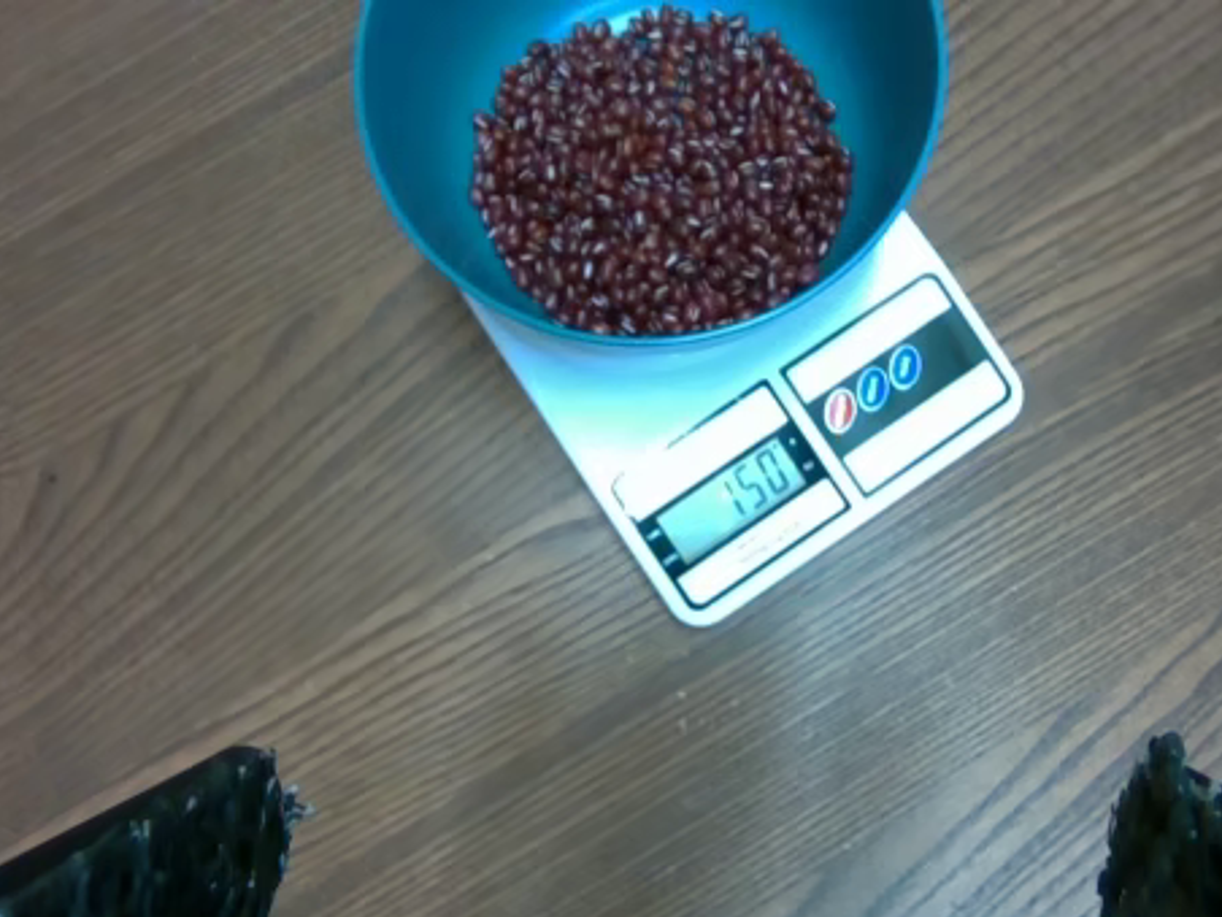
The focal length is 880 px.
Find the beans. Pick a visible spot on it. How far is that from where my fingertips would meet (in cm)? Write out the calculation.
Where the fingertips would meet: pixel (706, 801), depth: about 9.5 cm
Beans: pixel (655, 166), depth: about 29.0 cm
Ahead = object depth - fingertip depth = 29.0 - 9.5 = 19.5 cm
Right of the fingertips: about -1.9 cm
Down from the fingertips: about -14.1 cm
Distance = sqrt(ahead^2 + right^2 + down^2) = sqrt(19.5^2 + (-1.9)^2 + (-14.1)^2) = 24.1 cm
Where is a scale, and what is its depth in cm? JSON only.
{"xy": [931, 380], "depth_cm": 31.8}
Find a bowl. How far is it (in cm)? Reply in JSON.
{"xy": [431, 231], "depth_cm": 25.9}
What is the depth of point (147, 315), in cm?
34.3
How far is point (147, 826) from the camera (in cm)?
7.4
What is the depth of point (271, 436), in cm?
33.6
